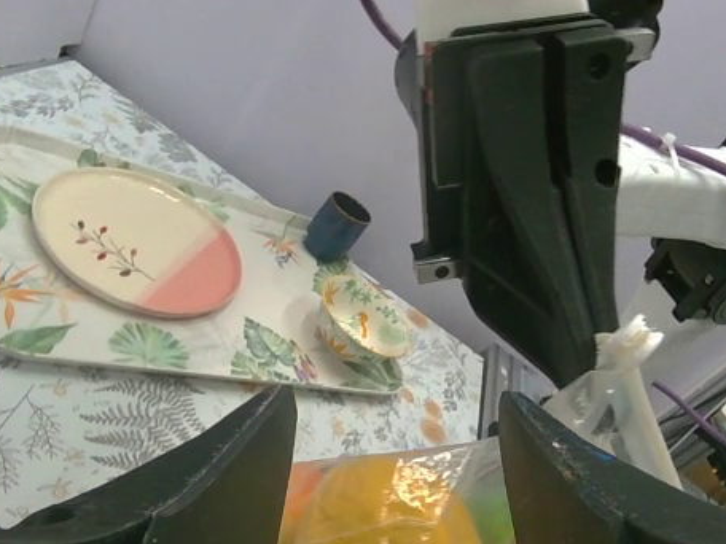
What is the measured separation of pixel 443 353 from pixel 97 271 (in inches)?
18.55

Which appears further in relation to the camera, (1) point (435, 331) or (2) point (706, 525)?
(1) point (435, 331)

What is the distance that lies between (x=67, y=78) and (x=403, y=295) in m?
0.534

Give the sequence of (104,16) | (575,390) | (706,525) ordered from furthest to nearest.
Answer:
1. (104,16)
2. (575,390)
3. (706,525)

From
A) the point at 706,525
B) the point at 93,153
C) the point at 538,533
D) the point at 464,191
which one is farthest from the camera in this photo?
the point at 93,153

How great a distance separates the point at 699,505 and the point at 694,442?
4.118ft

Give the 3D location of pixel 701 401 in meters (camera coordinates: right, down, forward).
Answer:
(0.511, 0.195, 0.898)

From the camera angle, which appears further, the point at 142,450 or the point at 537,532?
the point at 142,450

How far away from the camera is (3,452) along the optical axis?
1.406 feet

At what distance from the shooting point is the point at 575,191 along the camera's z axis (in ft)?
0.644

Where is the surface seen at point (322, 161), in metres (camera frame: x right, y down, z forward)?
(-0.056, -0.156, 0.906)

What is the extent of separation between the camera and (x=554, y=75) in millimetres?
195

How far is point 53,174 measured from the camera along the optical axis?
2.187 feet

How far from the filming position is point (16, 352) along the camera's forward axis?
477 mm

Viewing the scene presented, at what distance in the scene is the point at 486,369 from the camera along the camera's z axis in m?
0.920

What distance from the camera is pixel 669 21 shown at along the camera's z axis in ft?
2.389

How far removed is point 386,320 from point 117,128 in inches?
16.32

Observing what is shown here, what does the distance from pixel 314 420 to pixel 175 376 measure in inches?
5.70

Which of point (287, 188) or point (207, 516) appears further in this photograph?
point (287, 188)

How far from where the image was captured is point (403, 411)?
72.2 cm

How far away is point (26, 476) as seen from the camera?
42.4 cm

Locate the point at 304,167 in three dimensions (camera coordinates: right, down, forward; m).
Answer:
(-0.082, -0.148, 0.915)

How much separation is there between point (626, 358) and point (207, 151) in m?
0.846
